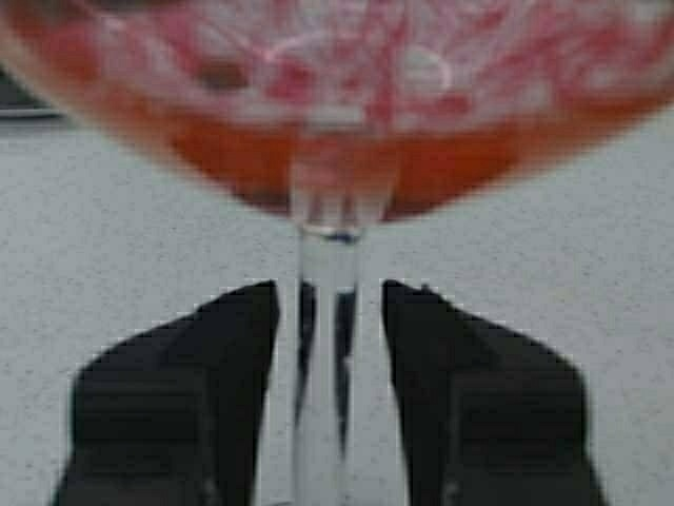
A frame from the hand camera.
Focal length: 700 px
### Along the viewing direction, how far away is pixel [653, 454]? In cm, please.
~19.3 cm

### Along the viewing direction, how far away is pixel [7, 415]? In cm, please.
~20.3 cm

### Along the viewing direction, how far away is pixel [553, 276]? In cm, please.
~26.9 cm

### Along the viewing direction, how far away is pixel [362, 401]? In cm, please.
~21.0 cm

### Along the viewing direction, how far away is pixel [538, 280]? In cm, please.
~26.6 cm

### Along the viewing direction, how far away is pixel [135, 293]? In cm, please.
~25.7 cm

